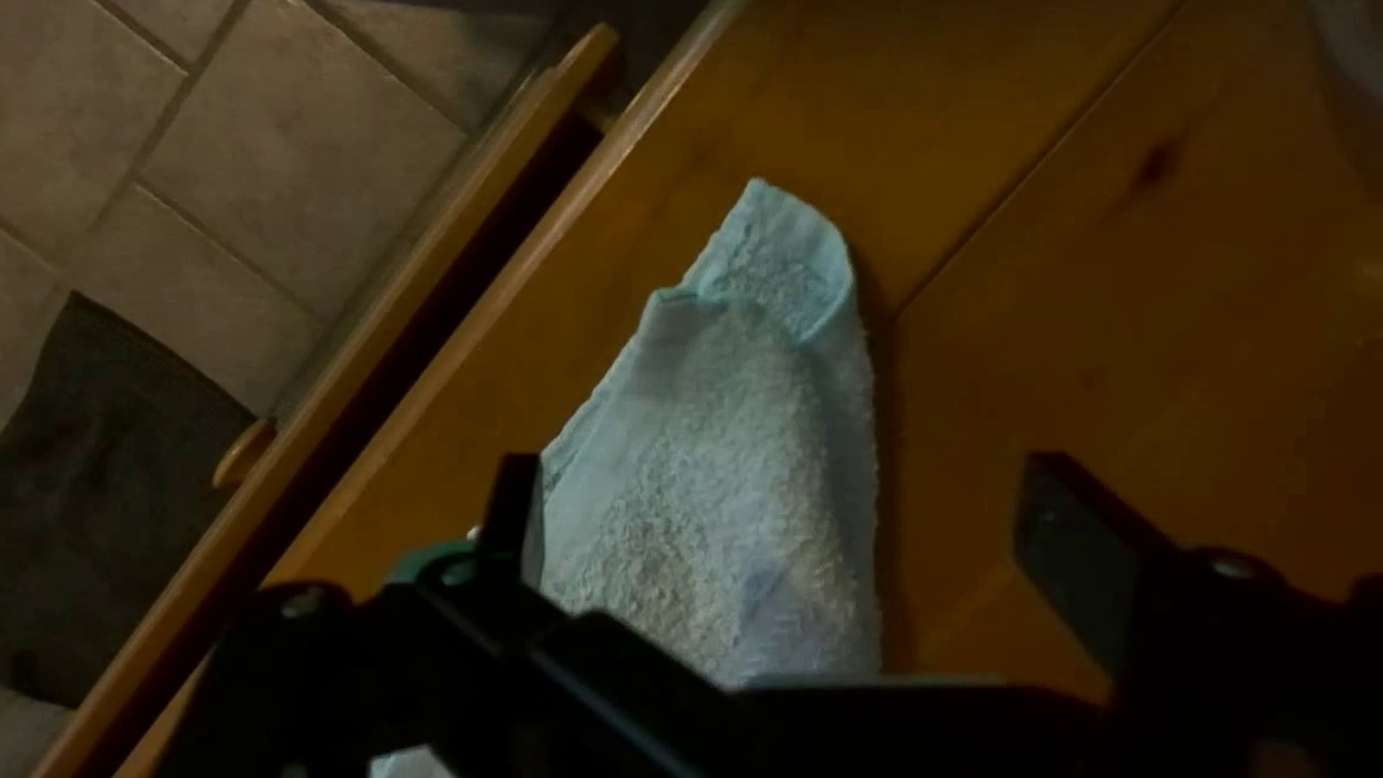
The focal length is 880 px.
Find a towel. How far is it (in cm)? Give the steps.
Position in the image: (708, 465)
Edges: (558, 436), (872, 432)
Apparent span = sqrt((872 - 558)^2 + (436 - 432)^2) = 314 px
True span ≈ 8.7 cm
Distance from the camera = focal length * true span / apparent span = 880 * 8.7 / 314 = 24.4 cm
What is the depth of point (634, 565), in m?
0.254
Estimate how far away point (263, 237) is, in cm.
119.5
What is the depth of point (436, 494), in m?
0.258
